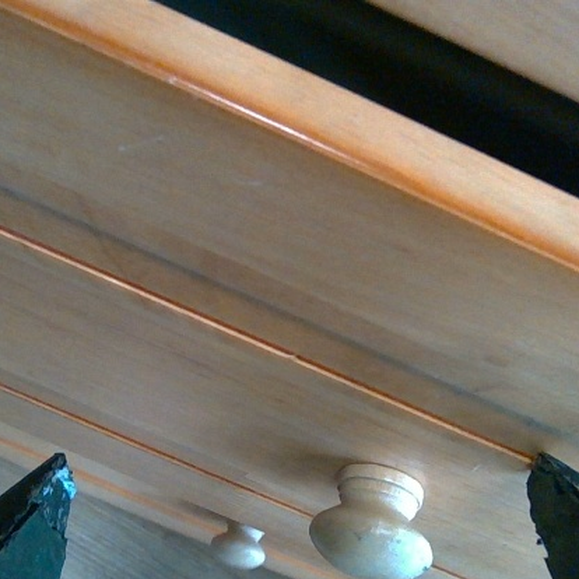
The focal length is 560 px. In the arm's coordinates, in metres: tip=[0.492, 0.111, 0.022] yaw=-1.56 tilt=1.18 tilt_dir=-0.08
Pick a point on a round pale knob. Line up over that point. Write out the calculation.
Round pale knob: pixel (364, 537)
Where the gripper would land: (289, 467)
Error right in the picture ≈ 0.016 m
Error up in the picture ≈ -0.009 m
Picture right, in the arm's axes = (cos(yaw), sin(yaw)) = (cos(-1.56), sin(-1.56)) = (0.011, -1.000)
Picture up, in the arm's axes = (-sin(yaw), cos(yaw)) = (1.000, 0.011)
Move = error right · picture right + error up · picture up = 0.016 · (0.011, -1.000) + (-0.009) · (1.000, 0.011) = (-0.009, -0.016) m
Target = tip + move = (0.492, 0.111) + (-0.009, -0.016) = (0.483, 0.095) m
Length of the move = √((-0.009)² + (-0.016)²) = 0.018 m
Lined up before the move (within 0.02 m)? 0.018 < 0.02, so yes
